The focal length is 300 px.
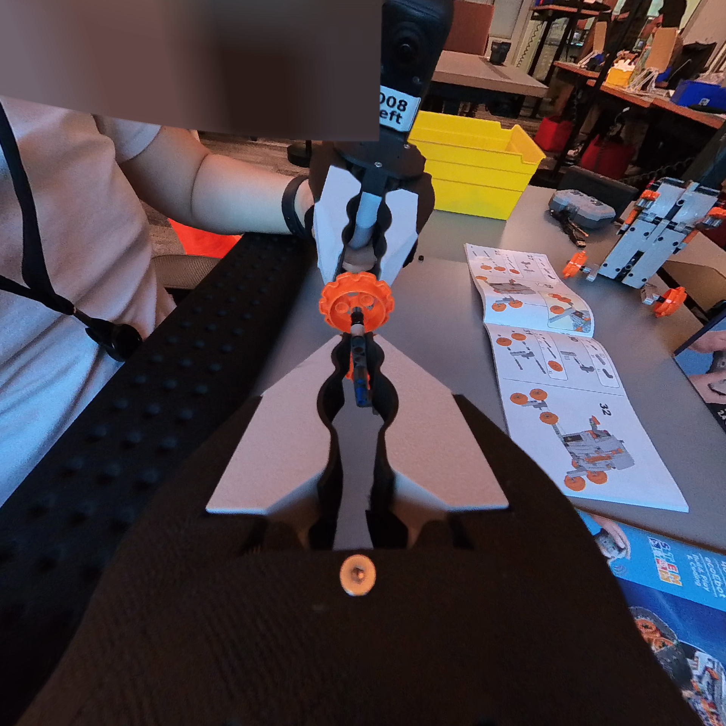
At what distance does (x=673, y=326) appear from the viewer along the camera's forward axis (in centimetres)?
37.3

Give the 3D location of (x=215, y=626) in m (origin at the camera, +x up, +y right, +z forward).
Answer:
(-0.039, -0.022, 0.045)

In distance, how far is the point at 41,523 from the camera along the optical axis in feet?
0.535

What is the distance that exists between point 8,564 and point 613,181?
2.784ft

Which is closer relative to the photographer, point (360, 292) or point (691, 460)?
point (360, 292)

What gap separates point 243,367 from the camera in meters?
0.246

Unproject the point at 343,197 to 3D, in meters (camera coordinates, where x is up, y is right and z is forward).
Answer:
(0.111, -0.013, 0.204)

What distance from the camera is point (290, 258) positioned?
0.356 metres

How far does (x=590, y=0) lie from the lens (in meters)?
3.938

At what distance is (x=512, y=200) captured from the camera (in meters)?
0.508

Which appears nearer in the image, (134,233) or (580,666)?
(580,666)

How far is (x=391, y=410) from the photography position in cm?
9.2

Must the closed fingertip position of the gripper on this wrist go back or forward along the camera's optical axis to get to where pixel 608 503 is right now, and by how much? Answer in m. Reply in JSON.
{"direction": "forward", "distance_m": 0.070}

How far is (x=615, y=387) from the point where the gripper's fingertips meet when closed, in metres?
0.284

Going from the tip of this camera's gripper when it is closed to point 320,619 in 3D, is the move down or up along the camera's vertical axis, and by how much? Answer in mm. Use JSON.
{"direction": "down", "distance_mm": 51}

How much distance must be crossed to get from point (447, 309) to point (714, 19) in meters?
7.964

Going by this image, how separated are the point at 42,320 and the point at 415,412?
0.859ft

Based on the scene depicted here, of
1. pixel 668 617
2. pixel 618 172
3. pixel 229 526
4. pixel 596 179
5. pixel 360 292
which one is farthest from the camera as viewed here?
pixel 618 172

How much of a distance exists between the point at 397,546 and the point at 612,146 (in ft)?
13.592

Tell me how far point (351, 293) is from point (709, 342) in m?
0.374

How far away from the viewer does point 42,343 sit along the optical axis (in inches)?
8.18

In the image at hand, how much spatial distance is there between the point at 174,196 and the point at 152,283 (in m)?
0.142

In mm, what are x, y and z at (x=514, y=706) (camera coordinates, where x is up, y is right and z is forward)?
(-43, 19, 38)

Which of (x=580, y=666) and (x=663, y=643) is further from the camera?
(x=663, y=643)

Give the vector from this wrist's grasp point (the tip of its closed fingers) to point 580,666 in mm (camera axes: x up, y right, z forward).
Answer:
(-54, 31, -112)

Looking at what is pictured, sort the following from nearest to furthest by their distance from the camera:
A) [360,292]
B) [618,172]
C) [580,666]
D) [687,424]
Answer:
1. [580,666]
2. [360,292]
3. [687,424]
4. [618,172]

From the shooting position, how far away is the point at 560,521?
0.062m
